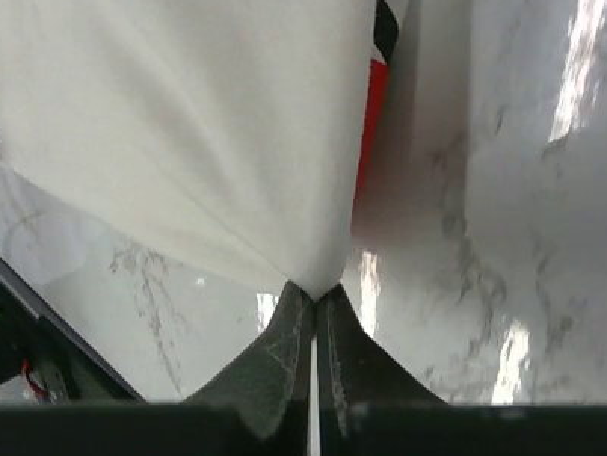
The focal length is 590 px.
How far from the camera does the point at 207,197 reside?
0.510ft

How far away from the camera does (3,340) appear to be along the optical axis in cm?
49.8

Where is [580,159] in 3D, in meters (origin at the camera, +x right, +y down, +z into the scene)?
(0.053, -0.013, 0.110)

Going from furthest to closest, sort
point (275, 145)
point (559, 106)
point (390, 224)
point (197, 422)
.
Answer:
point (390, 224)
point (275, 145)
point (559, 106)
point (197, 422)

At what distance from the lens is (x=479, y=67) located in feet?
0.387

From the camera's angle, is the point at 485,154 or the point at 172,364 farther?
the point at 172,364

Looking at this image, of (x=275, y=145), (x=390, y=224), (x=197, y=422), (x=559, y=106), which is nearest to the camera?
(x=197, y=422)

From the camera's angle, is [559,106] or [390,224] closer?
[559,106]

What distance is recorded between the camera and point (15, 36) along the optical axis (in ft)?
0.670

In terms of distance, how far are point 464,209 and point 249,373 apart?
0.226ft

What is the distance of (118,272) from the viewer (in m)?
0.311

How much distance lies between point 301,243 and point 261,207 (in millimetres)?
15

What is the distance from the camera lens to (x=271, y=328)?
0.365 ft

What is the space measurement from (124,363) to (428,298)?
262 millimetres

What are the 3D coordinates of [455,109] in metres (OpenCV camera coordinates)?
(0.033, -0.026, 0.126)

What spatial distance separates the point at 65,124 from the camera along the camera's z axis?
201 millimetres

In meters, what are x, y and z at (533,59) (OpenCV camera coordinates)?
(0.044, -0.032, 0.109)

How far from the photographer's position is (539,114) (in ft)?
0.370

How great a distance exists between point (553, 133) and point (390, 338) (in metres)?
0.082

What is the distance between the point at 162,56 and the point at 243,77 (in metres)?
0.029

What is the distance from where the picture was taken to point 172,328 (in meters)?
0.288

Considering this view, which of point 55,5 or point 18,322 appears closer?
point 55,5

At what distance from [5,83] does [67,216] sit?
0.407 feet
